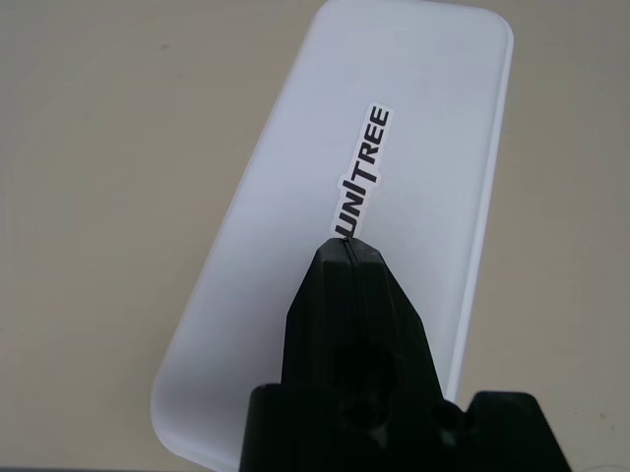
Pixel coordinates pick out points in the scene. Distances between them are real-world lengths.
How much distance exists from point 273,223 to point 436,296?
0.194 ft

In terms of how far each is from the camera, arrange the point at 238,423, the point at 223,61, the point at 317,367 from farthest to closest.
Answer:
the point at 223,61 > the point at 238,423 > the point at 317,367

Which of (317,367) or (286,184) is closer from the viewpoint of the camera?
(317,367)

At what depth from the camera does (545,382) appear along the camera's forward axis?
122 mm

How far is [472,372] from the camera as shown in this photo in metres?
0.126

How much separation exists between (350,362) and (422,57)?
13.8cm

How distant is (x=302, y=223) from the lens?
133 mm

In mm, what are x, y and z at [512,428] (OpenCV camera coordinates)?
(30, 29, 58)

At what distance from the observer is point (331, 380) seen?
64mm

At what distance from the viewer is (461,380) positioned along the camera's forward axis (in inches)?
4.95

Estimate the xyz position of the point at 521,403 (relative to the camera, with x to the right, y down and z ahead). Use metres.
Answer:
(0.033, 0.027, 0.062)

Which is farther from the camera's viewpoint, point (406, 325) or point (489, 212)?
point (489, 212)

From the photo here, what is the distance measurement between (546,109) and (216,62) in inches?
5.79

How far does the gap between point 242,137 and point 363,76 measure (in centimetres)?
5.5

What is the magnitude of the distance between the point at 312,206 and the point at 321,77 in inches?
2.31

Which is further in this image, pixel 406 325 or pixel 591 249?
pixel 591 249

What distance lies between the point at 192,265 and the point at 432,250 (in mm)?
84

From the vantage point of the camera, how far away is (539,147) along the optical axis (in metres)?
0.156

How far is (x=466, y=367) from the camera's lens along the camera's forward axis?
12.7cm

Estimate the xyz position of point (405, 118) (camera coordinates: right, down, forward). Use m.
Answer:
(0.034, -0.045, 0.145)

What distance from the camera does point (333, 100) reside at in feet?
0.493

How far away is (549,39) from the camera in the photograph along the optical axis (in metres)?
0.179

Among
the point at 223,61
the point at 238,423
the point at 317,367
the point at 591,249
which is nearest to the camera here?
the point at 317,367
